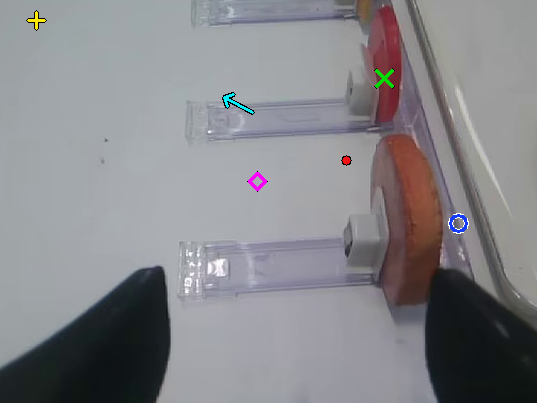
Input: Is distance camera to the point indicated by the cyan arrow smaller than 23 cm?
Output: Nope
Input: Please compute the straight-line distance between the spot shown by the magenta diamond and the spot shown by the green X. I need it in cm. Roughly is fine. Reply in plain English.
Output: It comes to 12 cm.
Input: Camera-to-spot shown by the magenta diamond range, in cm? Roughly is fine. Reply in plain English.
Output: The depth is 40 cm.
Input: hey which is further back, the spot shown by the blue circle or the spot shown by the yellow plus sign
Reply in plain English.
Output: The spot shown by the yellow plus sign is further away.
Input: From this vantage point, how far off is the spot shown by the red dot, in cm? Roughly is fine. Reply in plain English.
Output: About 40 cm from the camera.
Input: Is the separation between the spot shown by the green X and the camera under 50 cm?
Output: Yep
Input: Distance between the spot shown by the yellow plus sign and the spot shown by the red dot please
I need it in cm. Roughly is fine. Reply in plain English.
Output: 34 cm
